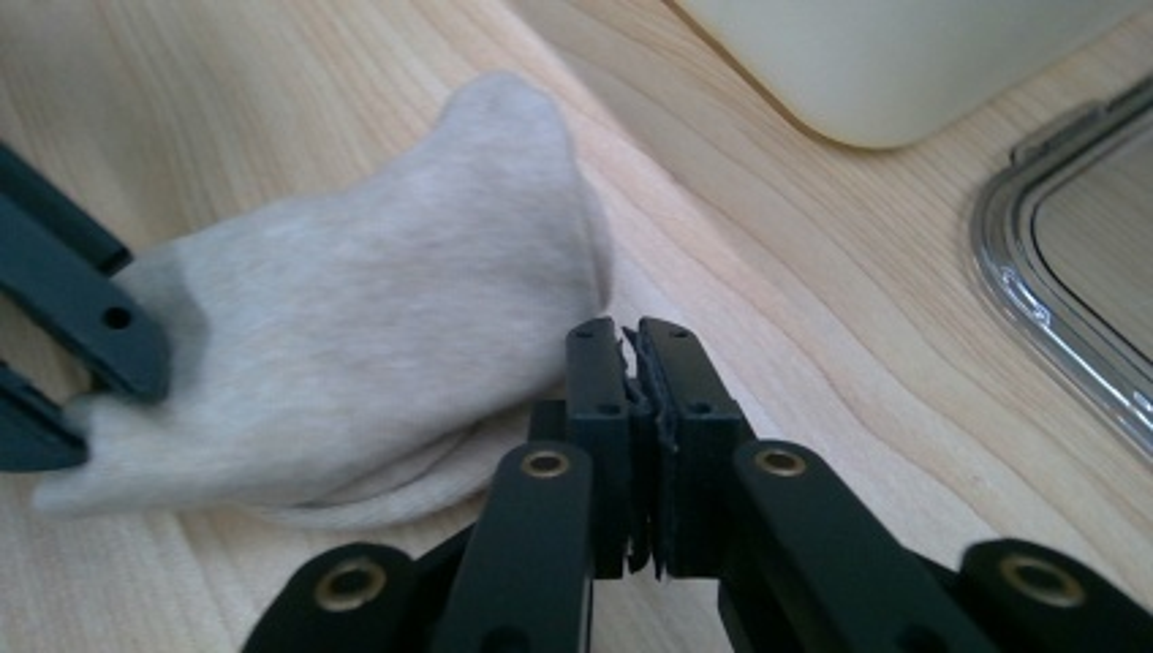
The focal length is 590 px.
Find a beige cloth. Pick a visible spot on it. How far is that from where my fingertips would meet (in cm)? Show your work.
Where the fingertips would meet: pixel (622, 361), depth ~ 11.2 cm
Beige cloth: pixel (365, 308), depth ~ 7.9 cm
Forward = object depth - fingertip depth = 7.9 - 11.2 = -3.3 cm
Right of the fingertips ~ -3.7 cm
Down from the fingertips ~ -0.9 cm
Total distance = sqrt(forward**2 + right**2 + down**2) = sqrt((-3.3)**2 + (-3.7)**2 + (-0.9)**2) = 5.0 cm
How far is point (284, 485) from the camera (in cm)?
7.6
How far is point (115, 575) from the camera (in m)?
0.098
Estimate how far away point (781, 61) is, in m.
0.149
